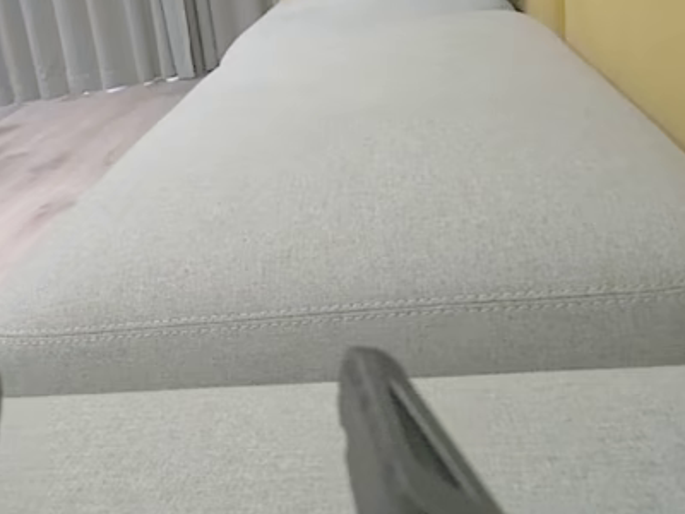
(1) Could you figure out which of the surface at (47, 79) and the surface at (471, 324) is farther away?
Solution: the surface at (47, 79)
(2) How far from the camera would you say the surface at (88, 132) is? Round it.
Solution: 285 centimeters
(3) How much deeper does the surface at (214, 242) sit in the image than the surface at (562, 437)? Round it.
Solution: 29 centimeters
(4) What is the distance between the camera and the surface at (57, 182)? Round it.
Solution: 226 centimeters
(5) How far is the surface at (586, 156) from where the picture was taken? Round it.
Solution: 69 centimeters
